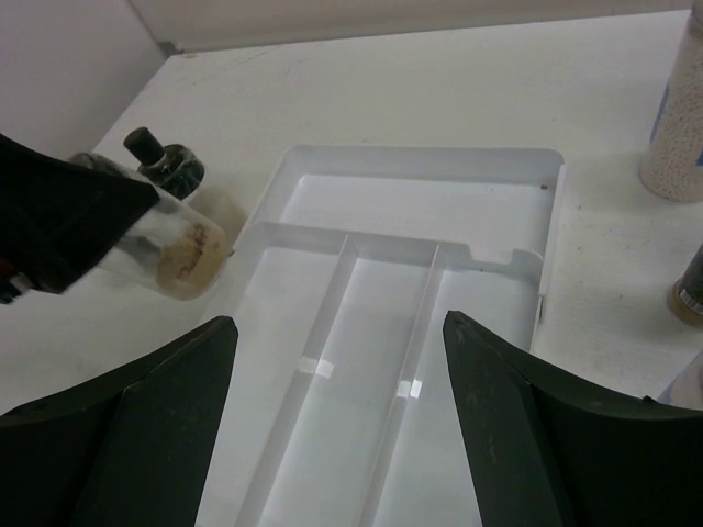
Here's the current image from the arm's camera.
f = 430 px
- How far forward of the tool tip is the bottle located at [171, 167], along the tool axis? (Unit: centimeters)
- 22.6 centimeters
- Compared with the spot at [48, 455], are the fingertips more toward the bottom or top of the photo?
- top
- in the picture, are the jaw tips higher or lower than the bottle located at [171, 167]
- lower
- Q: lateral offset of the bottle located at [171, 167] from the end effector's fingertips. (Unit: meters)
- left: 0.151 meters
